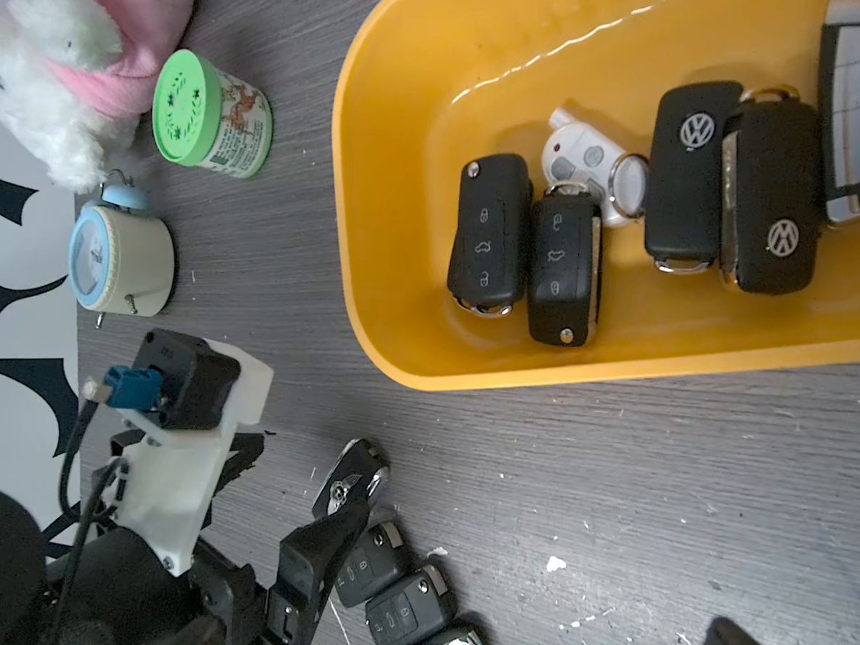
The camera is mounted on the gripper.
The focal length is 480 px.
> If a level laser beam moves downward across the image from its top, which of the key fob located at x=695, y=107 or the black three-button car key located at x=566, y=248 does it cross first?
the key fob
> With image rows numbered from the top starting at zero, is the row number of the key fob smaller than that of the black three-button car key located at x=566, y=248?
yes
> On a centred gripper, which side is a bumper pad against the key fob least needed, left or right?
left
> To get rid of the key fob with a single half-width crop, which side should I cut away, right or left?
right
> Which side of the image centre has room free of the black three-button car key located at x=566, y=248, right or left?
left
